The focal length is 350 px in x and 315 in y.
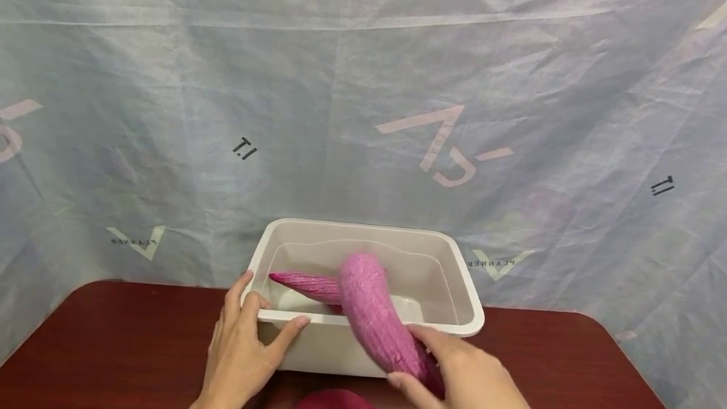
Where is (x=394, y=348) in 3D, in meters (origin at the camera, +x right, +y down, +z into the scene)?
(0.029, 0.150, 0.334)

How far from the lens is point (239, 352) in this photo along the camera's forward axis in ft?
1.242

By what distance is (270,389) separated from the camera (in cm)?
50.6

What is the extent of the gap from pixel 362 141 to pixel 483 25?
0.675 ft

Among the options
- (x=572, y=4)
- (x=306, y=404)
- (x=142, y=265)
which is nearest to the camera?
(x=572, y=4)

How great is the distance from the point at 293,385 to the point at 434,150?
431mm

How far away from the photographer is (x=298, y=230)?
608mm

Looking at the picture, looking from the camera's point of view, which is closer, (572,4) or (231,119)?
(572,4)

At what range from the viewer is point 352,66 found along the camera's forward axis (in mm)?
408

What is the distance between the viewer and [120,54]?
0.392 meters

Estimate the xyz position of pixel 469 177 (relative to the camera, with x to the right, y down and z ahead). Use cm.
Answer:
(15.7, -4.6, 53.0)

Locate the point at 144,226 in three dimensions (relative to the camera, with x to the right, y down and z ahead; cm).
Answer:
(-35.5, 4.0, 55.9)

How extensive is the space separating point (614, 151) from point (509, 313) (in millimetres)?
402

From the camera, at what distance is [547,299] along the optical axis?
27.78 inches

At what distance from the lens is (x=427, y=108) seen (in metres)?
0.454

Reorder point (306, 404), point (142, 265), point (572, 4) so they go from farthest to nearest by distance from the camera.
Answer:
point (142, 265) > point (306, 404) > point (572, 4)

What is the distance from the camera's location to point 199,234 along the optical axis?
58.5cm

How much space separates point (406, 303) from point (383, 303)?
1.152ft

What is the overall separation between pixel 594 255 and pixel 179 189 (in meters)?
0.697

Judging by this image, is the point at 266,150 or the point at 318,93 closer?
the point at 318,93

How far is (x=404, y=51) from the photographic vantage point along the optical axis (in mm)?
400

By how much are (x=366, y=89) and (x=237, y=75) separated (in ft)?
0.547

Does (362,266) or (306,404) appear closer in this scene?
(362,266)
